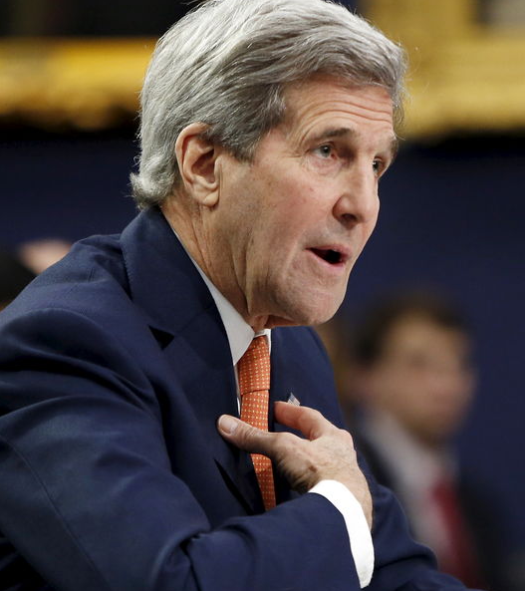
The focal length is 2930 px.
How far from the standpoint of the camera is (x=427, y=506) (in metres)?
9.70

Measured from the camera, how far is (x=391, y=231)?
1058 cm

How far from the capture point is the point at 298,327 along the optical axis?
16.9 feet

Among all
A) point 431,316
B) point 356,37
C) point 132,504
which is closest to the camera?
point 132,504

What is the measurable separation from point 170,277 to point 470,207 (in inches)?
249

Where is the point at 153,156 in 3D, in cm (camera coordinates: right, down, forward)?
(-17, -21, 450)

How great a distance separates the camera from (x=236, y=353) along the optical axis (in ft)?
14.6

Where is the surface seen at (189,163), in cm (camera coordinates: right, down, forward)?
(-11, -19, 435)

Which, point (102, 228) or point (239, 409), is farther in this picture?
point (102, 228)

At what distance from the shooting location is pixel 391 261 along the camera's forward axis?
417 inches

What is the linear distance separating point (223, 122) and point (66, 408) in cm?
71

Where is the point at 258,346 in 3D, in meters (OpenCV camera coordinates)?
(-0.01, 0.08, 4.55)

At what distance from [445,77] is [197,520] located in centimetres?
690

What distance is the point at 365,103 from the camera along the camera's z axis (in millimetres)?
4295

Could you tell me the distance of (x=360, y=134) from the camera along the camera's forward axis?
4.27m

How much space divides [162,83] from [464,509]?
553cm

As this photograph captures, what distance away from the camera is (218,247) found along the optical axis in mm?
4352

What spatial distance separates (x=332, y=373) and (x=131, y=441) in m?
1.49

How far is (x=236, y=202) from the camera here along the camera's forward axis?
4.30 metres

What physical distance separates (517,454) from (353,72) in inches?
251

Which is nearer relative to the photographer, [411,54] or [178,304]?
[178,304]

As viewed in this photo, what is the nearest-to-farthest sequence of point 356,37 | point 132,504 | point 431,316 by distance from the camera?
point 132,504 < point 356,37 < point 431,316
